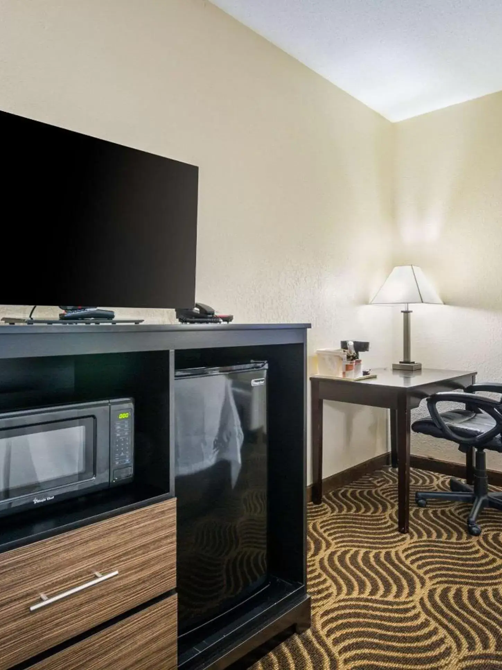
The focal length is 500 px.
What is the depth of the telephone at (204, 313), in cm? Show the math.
Edges: (175, 315), (232, 315)
Real size parallel to the image plane ≈ 19.7 cm
Size in pixels = 232 − 175 = 57 px
Distance = focal length × real size / size in pixels = 500 × 19.7 / 57 = 172.8 cm
